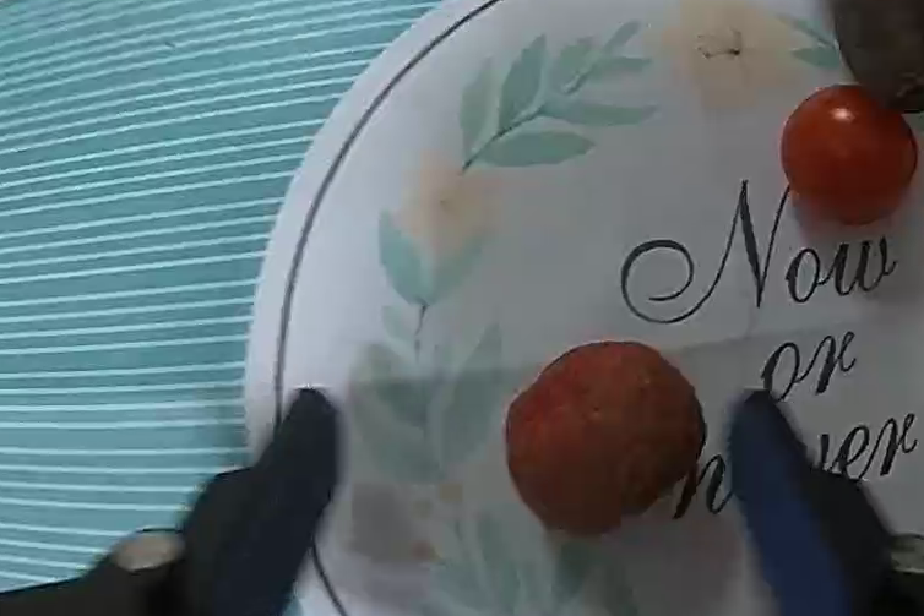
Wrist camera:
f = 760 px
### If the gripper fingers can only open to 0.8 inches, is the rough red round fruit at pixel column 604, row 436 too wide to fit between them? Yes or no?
Yes.

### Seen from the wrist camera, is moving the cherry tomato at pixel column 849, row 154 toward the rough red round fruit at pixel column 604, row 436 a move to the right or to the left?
Left.

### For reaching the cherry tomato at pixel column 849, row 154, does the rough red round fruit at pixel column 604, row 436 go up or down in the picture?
Up.

